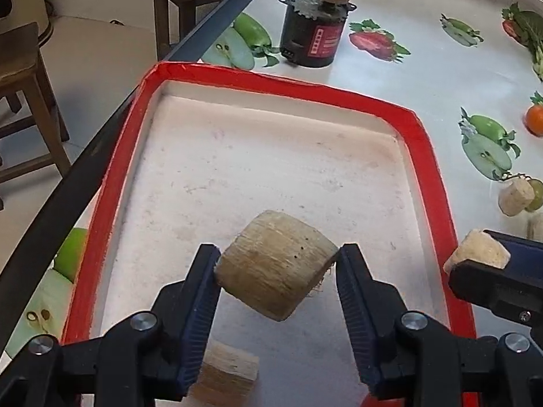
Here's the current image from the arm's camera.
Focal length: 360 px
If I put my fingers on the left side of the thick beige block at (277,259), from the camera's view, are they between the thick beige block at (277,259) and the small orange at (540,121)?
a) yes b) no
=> b
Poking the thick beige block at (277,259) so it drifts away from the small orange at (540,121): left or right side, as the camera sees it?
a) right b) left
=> a
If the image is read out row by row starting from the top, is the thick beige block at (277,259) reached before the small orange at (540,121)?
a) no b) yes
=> a
